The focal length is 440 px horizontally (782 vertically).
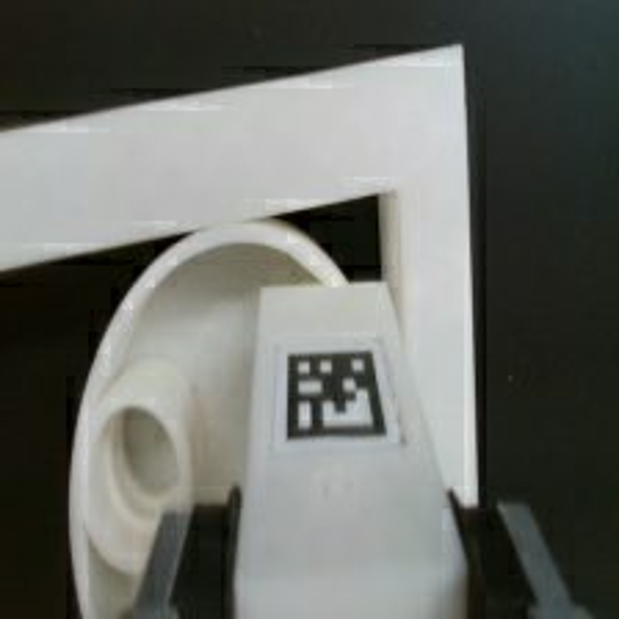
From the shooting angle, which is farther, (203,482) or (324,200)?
(203,482)

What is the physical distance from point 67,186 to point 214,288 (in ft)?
0.150

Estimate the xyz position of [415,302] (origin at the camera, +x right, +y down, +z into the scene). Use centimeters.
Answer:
(3.0, 0.0, 12.9)

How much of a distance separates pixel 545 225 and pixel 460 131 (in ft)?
0.184

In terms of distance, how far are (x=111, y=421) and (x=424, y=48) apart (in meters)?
0.124

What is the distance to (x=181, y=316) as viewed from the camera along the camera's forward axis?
0.477ft

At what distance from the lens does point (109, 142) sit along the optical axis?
0.386 ft

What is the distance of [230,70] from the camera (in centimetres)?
14.7

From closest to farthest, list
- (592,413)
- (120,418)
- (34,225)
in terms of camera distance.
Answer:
(34,225) → (120,418) → (592,413)

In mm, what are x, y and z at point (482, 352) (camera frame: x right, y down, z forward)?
(62, 10, 162)

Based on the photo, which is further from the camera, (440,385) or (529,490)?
(529,490)

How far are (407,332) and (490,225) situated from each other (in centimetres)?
5.0

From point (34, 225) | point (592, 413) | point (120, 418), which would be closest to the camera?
point (34, 225)

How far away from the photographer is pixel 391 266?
13.5 centimetres

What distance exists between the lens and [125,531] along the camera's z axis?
0.462ft

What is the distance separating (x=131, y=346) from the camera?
0.139 meters

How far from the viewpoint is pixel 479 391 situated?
164mm

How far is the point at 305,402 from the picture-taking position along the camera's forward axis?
0.298 ft

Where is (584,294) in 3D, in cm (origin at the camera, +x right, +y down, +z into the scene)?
(10.0, -0.2, 16.3)

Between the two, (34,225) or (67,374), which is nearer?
(34,225)

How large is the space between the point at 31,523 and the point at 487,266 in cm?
17.3

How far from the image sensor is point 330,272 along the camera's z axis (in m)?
0.119

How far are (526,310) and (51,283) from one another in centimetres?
16.8
